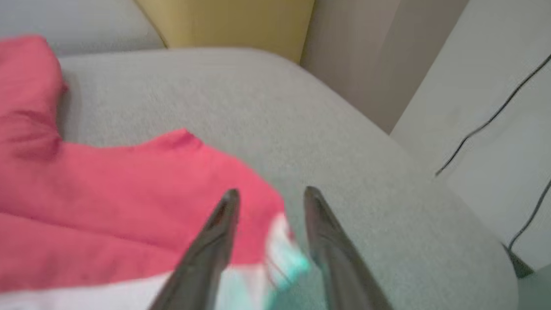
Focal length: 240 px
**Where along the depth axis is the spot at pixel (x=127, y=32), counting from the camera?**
About 18.3 in from the camera.

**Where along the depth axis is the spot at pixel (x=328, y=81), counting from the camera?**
About 24.6 in from the camera.

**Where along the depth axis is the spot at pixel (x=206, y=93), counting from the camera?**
About 10.0 in from the camera.

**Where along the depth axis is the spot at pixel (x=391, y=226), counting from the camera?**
About 7.0 in from the camera.

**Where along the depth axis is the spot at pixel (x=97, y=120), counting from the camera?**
About 7.9 in from the camera.

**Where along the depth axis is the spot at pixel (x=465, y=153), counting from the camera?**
About 25.1 in from the camera.

